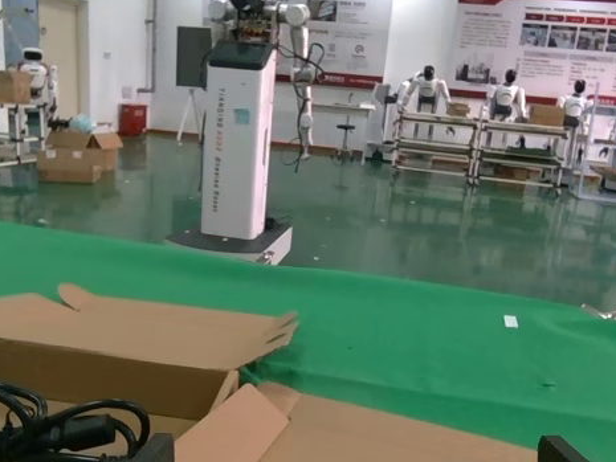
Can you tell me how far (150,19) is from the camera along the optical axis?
6.984 metres

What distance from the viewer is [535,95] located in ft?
20.101

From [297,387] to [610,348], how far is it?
402 millimetres

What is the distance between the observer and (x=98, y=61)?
20.864 ft

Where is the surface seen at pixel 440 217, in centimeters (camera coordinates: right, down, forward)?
(112.7, -11.3, 440.6)

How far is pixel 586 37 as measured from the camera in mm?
5912

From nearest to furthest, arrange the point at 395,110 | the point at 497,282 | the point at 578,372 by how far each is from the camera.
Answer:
the point at 578,372 < the point at 497,282 < the point at 395,110

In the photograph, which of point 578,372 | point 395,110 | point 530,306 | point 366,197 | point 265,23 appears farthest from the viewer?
point 395,110

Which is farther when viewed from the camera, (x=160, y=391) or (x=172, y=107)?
(x=172, y=107)

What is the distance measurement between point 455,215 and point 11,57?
4.699m

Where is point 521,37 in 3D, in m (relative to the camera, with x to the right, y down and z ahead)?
(2.515, -2.283, 6.048)

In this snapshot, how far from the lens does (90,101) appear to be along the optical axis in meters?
6.359

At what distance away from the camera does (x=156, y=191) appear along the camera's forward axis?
15.127ft

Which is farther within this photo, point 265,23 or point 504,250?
point 504,250

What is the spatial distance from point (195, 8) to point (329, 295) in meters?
6.876

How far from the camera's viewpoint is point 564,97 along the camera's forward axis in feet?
19.679

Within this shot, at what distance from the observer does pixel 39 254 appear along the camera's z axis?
32.01 inches

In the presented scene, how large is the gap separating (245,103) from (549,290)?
6.684ft

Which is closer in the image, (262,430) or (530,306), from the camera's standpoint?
(262,430)

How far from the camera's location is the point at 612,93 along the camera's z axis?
235.80 inches

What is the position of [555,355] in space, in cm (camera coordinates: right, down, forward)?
(29.5, 14.9, 61.1)

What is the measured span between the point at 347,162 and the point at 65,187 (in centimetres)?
322.5

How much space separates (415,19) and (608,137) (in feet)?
8.600
